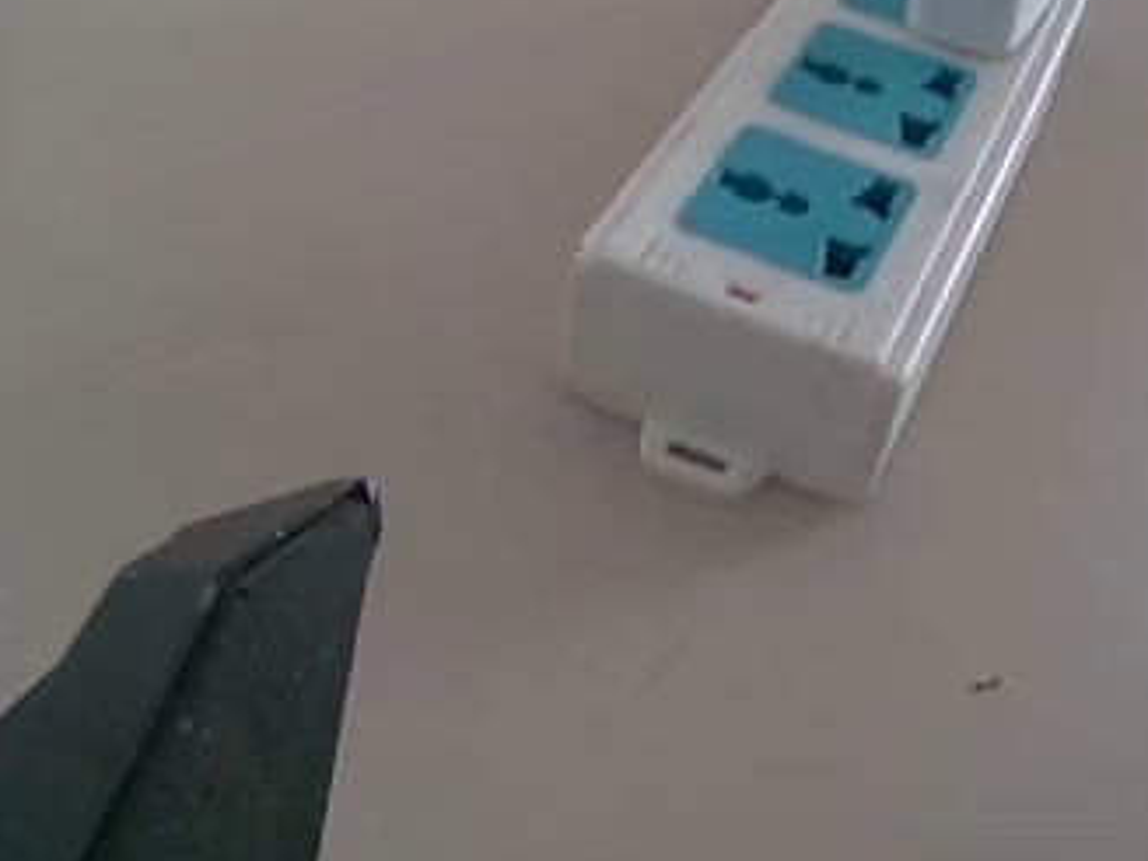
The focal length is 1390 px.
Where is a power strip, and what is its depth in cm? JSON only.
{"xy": [771, 281], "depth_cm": 22.6}
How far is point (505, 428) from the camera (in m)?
0.249
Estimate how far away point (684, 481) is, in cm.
24.5
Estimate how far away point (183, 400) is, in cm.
24.3
